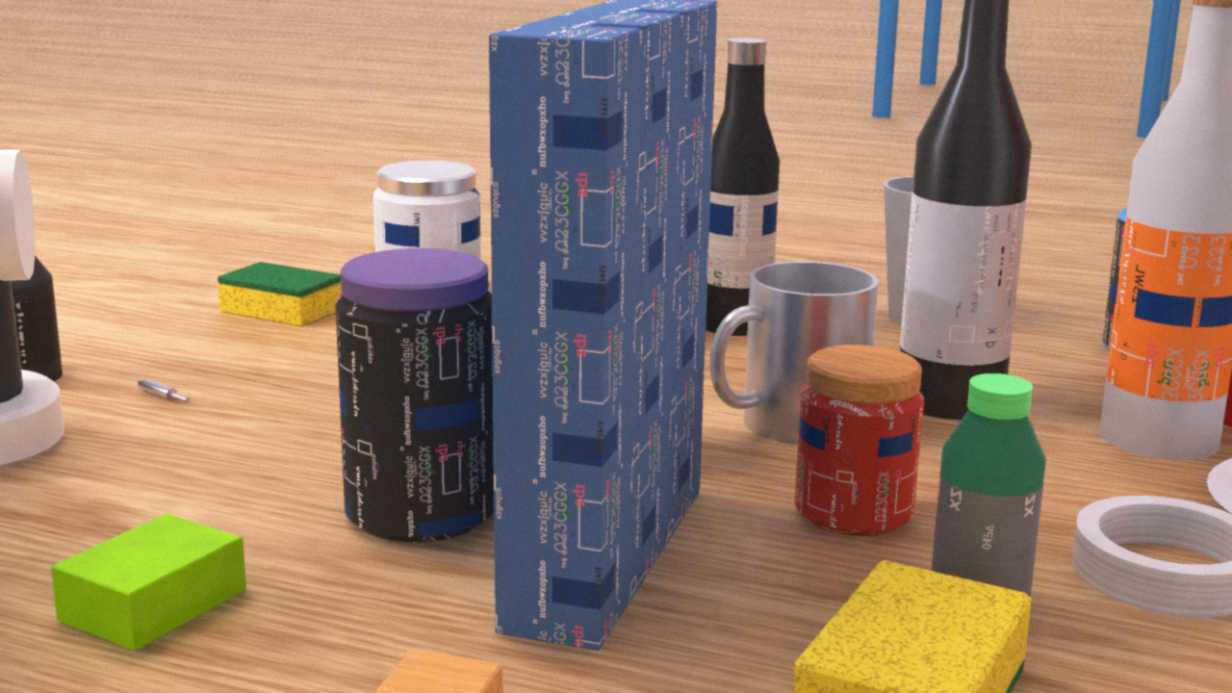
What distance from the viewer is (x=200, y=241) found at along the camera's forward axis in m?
1.464

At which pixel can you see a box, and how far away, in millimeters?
(597, 303), 665 millimeters

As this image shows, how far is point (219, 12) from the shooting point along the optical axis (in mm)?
3539

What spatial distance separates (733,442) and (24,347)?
19.76 inches

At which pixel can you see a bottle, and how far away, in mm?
(990, 488), 723 mm

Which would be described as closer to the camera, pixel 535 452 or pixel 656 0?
pixel 535 452

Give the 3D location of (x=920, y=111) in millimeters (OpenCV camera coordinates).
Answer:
(470, -363, 2300)

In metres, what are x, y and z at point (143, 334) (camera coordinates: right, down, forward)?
(-0.373, -0.010, 1.179)

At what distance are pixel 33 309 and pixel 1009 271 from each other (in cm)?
67.5

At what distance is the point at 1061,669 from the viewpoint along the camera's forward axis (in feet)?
2.328

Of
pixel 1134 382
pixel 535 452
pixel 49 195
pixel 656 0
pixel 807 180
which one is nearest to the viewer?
pixel 535 452

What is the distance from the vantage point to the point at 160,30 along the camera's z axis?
10.428ft

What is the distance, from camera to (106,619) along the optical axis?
0.716m

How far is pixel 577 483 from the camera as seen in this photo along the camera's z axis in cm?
69.5

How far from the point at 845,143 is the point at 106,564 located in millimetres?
1460

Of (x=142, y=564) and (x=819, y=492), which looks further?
(x=819, y=492)

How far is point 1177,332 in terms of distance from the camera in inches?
36.91

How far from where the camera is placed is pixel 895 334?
120.9 cm

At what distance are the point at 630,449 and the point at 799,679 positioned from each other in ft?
0.501
